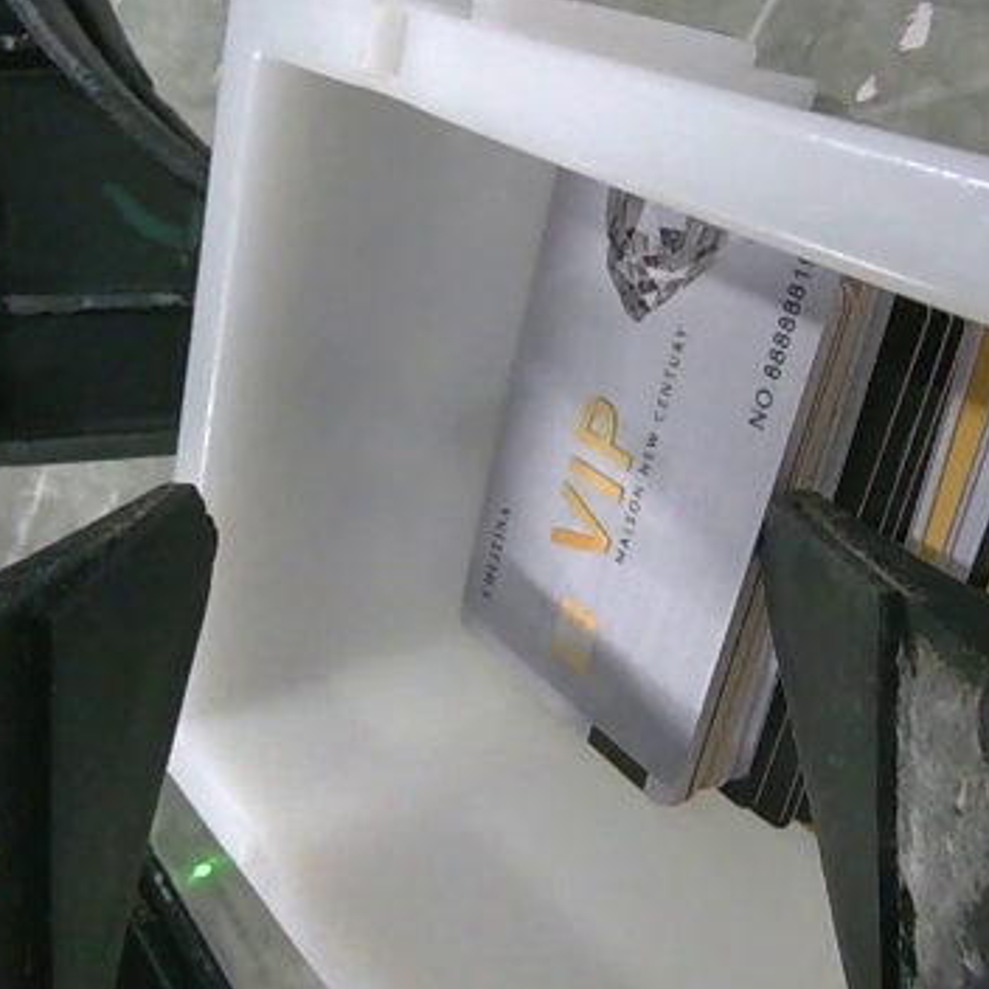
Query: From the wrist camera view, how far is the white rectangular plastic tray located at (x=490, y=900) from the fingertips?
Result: roughly 2.1 inches
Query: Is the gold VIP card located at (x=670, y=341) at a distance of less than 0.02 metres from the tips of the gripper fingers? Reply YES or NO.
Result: NO.
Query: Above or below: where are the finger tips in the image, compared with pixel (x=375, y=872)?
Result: Above.
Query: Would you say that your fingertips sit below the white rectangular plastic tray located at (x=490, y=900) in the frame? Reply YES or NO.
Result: NO.
